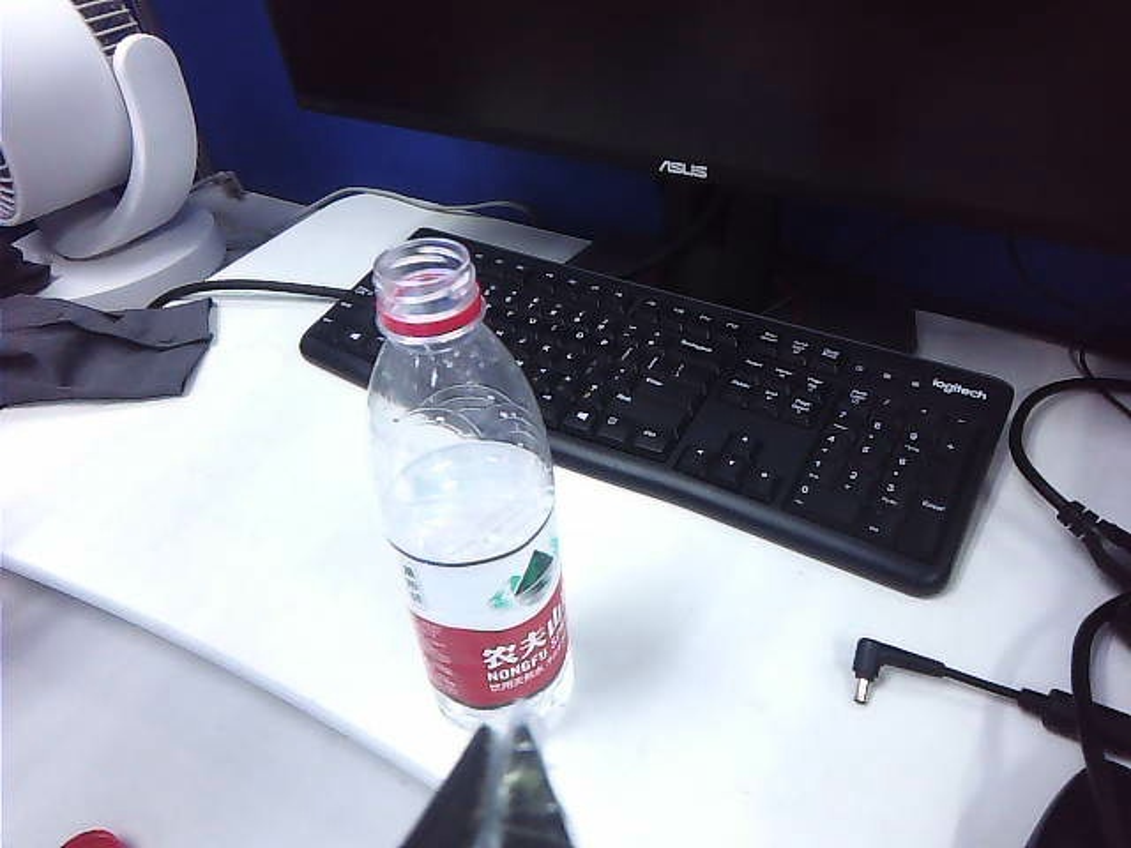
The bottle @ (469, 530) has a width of 59 millimeters.
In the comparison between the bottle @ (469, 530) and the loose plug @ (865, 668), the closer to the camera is the bottle.
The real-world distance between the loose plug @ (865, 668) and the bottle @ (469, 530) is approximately 203 millimeters.
